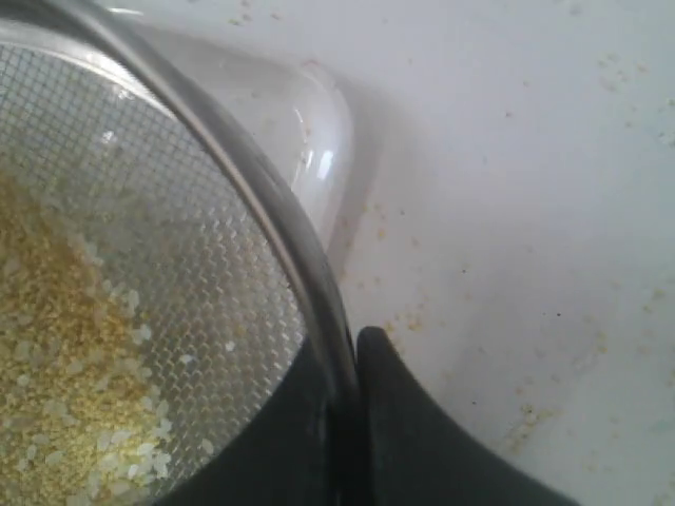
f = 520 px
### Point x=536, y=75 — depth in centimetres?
16.4 centimetres.

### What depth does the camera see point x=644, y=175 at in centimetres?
16.5 centimetres.

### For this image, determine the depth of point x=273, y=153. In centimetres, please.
17.2 centimetres.

